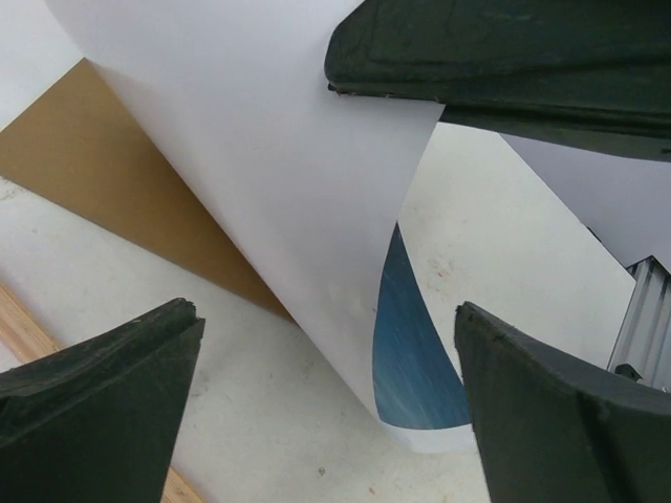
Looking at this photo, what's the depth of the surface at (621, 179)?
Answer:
59.7 centimetres
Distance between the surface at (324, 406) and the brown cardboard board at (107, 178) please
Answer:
24.0 centimetres
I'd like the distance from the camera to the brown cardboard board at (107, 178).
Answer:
34.7 centimetres
